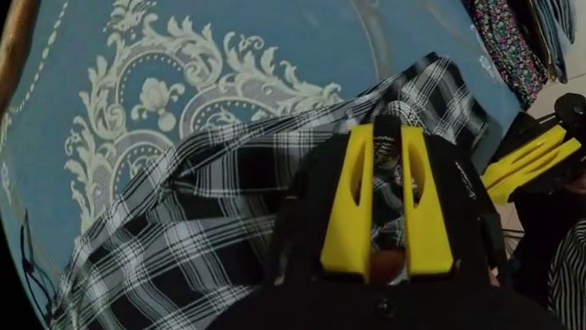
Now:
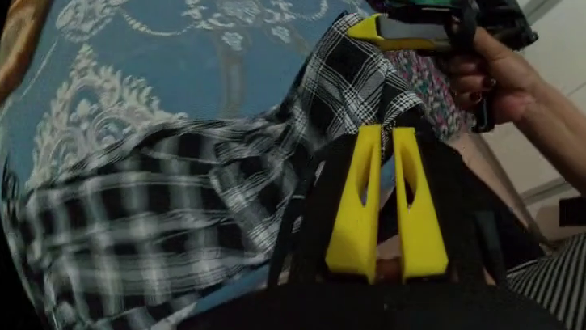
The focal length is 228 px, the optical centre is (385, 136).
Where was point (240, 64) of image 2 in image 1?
[377, 18]
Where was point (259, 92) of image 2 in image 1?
[406, 56]
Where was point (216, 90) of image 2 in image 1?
[364, 53]
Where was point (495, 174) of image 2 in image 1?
hidden
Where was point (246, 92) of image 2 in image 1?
[395, 56]
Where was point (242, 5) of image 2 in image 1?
out of view
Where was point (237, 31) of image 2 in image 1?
out of view
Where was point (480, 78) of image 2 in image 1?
moved
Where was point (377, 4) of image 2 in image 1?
out of view
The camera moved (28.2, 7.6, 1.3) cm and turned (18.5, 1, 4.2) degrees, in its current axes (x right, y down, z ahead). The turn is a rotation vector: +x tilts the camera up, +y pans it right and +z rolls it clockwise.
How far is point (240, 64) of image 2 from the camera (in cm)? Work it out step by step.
Match in image 1: (377, 18)
Lens distortion: too large to triangulate
Estimated depth ≈ 42.0 cm
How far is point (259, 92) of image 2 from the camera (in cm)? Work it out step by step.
Match in image 1: (406, 56)
Lens distortion: too large to triangulate
Estimated depth ≈ 42.0 cm
